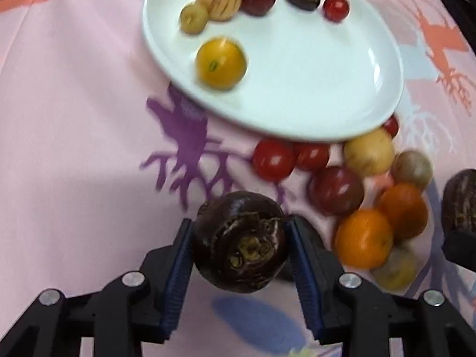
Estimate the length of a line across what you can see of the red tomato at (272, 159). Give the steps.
Physical size ≈ 3.1 cm
Edges: (252, 152), (294, 168)
Apparent size = √((294 − 252)² + (168 − 152)²) = 45 px
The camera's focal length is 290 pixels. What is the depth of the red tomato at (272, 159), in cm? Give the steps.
Depth = focal length × physical size / apparent size = 290 × 3.1 / 45 = 20.0 cm
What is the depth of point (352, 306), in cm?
7.0
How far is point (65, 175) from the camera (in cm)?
17.7
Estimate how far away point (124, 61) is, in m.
0.221
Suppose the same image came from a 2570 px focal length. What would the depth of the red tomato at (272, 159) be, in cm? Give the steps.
Depth = focal length × physical size / apparent size = 2570 × 3.1 / 45 = 177.0 cm
